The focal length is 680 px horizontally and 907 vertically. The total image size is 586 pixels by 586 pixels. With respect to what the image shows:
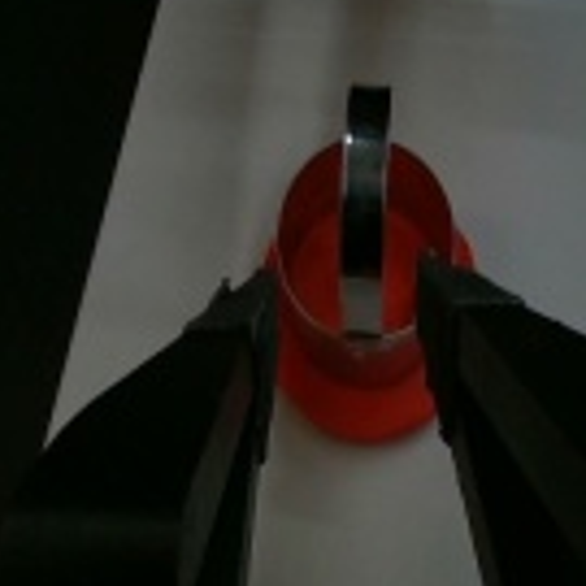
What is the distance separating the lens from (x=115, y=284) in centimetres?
26.8

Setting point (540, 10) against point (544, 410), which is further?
point (540, 10)

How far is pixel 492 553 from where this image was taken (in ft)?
0.361

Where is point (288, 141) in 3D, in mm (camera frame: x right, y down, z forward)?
(-2, -48, 283)

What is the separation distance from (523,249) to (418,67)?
7.7 cm

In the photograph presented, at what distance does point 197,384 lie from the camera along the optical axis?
0.316ft

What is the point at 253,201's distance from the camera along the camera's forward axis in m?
0.274

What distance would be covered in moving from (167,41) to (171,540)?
263 mm

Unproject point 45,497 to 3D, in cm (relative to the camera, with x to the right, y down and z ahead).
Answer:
(-2.7, 1.6, 7.6)

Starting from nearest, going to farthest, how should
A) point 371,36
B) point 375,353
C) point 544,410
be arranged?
point 544,410 < point 375,353 < point 371,36

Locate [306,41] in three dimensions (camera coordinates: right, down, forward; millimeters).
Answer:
(6, -85, 300)

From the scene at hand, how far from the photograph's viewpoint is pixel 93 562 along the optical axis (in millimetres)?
73

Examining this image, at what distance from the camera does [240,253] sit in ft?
0.874

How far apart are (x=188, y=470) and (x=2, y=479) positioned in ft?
0.635

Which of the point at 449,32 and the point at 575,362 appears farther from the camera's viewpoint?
the point at 449,32

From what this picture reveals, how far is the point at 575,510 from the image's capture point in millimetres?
78

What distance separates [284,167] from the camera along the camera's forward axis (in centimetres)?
27.8

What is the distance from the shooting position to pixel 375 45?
11.62 inches

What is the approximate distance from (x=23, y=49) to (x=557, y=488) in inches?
11.90

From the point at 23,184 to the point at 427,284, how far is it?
214 mm

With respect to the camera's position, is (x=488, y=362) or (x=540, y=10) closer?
(x=488, y=362)

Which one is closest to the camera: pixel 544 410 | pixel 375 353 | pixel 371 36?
pixel 544 410

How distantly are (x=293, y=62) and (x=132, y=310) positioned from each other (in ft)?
0.352
